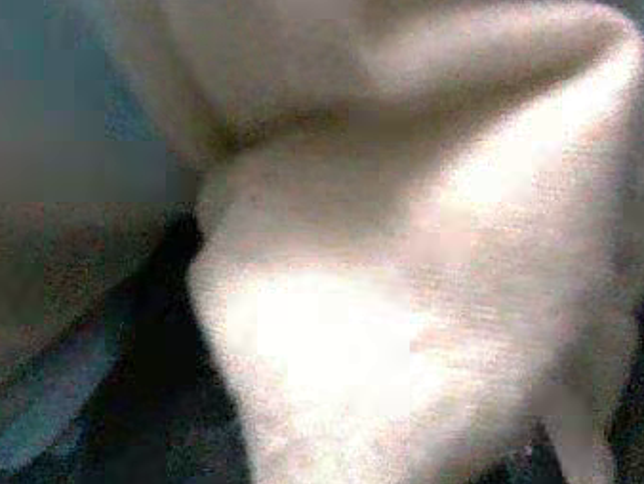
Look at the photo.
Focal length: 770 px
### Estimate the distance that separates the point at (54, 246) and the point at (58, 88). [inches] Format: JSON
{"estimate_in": 0.6}

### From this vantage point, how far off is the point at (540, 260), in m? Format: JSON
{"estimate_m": 0.059}

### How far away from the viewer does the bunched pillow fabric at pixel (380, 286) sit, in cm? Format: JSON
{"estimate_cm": 5.7}

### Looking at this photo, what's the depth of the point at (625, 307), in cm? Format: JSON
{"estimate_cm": 9.1}

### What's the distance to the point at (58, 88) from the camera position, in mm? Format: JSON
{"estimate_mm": 55}

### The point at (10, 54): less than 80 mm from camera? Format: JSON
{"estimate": true}

